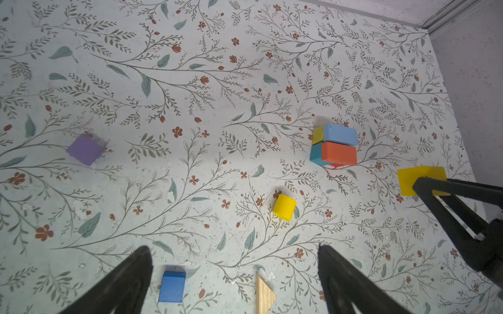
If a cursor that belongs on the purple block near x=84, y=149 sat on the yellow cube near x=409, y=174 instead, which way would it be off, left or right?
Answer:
Right
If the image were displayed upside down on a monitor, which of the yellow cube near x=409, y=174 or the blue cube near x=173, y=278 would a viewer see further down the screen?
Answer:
The yellow cube
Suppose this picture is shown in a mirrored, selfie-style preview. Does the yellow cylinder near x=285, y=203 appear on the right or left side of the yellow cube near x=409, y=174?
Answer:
Right
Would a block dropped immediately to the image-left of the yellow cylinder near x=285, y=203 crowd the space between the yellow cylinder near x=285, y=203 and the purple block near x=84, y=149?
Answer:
Yes
